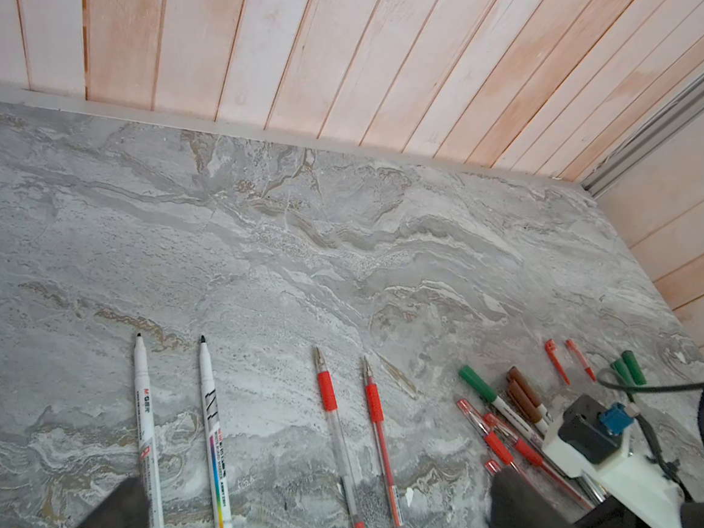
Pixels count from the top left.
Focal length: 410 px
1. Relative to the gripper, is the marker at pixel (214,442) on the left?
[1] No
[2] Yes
2
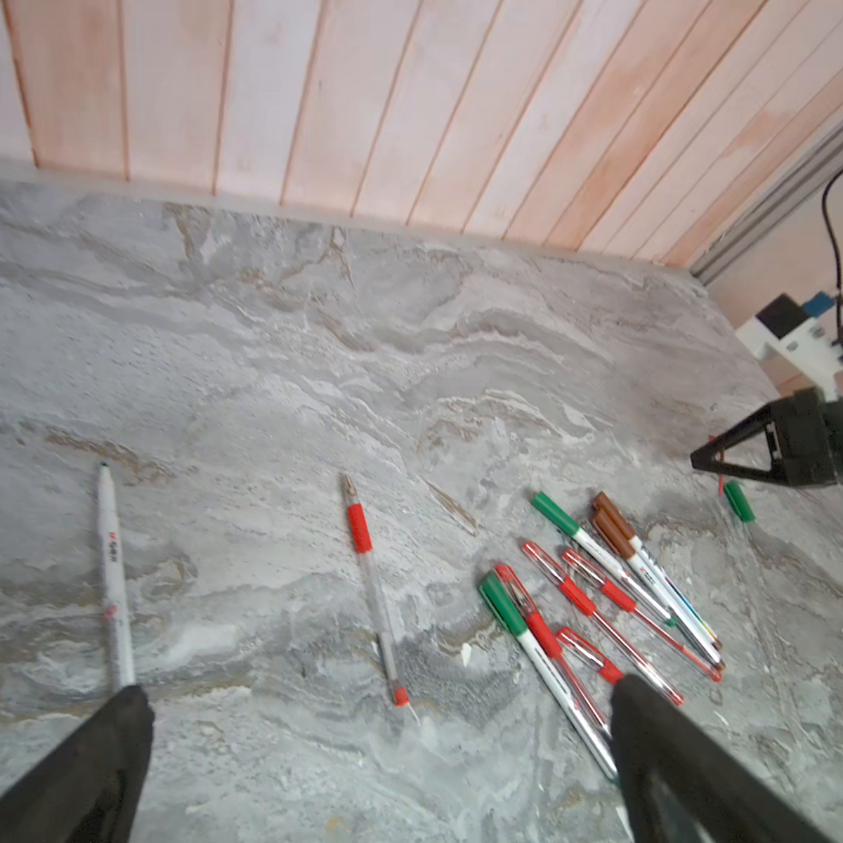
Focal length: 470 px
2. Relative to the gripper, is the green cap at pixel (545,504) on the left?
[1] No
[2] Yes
1
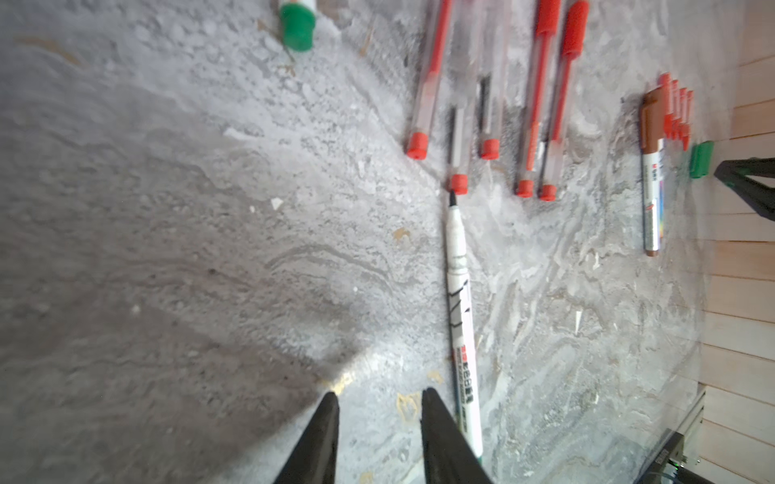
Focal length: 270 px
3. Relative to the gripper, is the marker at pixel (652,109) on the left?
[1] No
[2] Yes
1
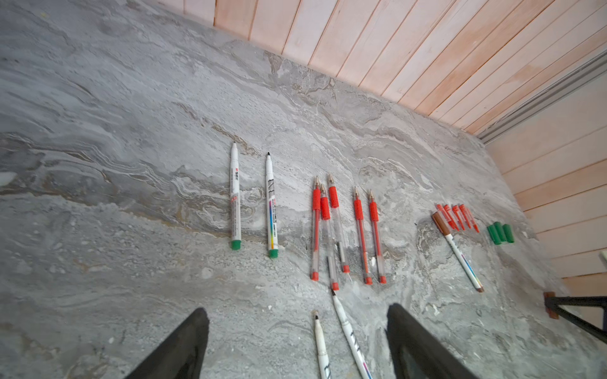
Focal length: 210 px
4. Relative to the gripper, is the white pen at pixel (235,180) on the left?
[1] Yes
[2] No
1
